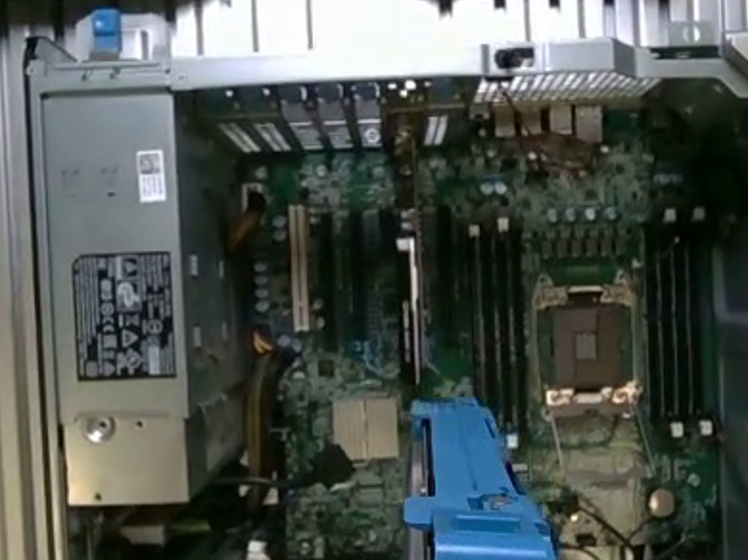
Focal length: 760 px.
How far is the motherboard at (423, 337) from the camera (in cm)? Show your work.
Real span ≈ 31.6 cm
Edges: (255, 345), (709, 325)
Span in pixels = √((709 - 255)² + (345 - 325)²) = 454 px
Distance = focal length × real span / span in pixels = 760 × 31.6 / 454 = 52.9 cm
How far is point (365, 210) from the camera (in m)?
0.529
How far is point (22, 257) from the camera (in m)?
0.552
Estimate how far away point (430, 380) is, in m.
0.533
